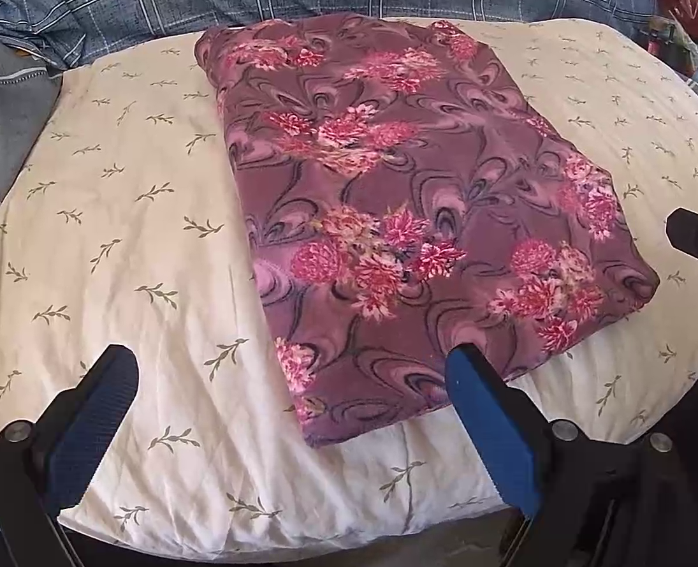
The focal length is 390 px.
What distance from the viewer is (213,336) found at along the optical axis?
0.18 metres

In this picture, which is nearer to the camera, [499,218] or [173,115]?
[499,218]

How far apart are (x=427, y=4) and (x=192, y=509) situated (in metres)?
0.57

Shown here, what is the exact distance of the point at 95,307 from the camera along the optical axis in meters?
0.18

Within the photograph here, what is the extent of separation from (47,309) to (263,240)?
0.14 metres

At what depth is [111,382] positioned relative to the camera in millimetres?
86

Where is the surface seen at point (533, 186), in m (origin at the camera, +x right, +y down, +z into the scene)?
(0.100, -0.048, 0.189)

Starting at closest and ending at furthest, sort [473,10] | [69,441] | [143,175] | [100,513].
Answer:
[69,441] → [100,513] → [143,175] → [473,10]

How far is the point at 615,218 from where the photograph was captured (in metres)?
0.19

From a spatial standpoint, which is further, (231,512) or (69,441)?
(231,512)

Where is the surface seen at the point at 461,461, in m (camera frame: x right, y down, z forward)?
(0.056, 0.086, 0.171)

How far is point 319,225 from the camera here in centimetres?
16.7

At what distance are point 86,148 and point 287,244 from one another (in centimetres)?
22.1

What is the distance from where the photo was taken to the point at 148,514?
0.15 metres

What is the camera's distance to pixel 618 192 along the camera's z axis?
24.2 cm

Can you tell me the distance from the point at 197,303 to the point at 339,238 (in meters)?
0.08

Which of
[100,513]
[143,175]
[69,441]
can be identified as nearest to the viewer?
[69,441]

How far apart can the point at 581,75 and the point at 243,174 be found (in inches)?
15.36

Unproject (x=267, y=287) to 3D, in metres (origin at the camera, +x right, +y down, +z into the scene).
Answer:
(-0.034, 0.002, 0.162)

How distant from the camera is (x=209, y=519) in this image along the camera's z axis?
154mm

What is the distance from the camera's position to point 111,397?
8.5 cm

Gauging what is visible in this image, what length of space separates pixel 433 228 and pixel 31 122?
37.1 cm

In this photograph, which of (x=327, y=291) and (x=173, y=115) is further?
(x=173, y=115)
